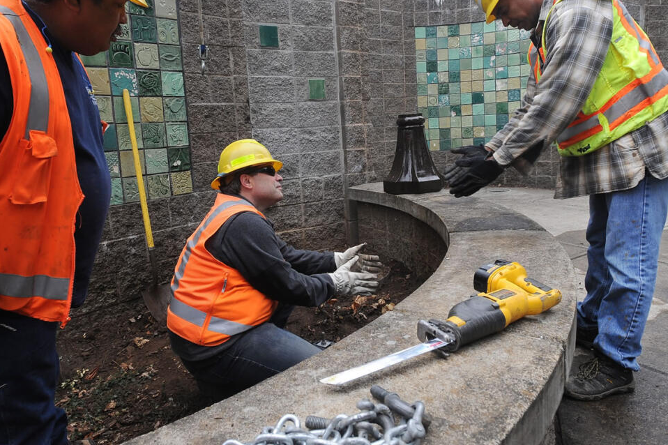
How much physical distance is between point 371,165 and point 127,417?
414 centimetres

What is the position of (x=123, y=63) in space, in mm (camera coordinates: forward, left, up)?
(3441, 1648, 1239)

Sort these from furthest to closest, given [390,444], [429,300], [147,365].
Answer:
[147,365] → [429,300] → [390,444]

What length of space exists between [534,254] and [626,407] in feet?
2.45

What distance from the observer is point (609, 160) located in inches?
84.5

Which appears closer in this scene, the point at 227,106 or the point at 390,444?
the point at 390,444

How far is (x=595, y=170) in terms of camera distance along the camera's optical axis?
2208mm

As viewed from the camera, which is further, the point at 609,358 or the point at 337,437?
the point at 609,358

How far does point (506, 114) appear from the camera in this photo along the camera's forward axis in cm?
744

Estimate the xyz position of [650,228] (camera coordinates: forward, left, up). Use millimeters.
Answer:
(2128, -1385, -21)

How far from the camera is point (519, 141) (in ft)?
7.44

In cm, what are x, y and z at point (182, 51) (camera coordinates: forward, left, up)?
(378, 129, 146)

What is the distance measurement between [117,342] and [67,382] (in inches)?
22.8

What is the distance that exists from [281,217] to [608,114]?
10.5 ft

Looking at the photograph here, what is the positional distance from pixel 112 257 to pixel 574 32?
3381mm

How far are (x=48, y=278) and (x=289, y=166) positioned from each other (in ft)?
11.5

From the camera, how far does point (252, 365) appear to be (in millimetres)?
2060

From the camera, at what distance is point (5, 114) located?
1187 mm

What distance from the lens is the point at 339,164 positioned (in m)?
5.17

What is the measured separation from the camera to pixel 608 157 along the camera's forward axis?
2.15m

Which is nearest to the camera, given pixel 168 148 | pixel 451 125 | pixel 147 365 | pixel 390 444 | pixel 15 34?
pixel 390 444

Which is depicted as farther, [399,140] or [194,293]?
[399,140]

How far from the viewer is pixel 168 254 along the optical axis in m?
3.91
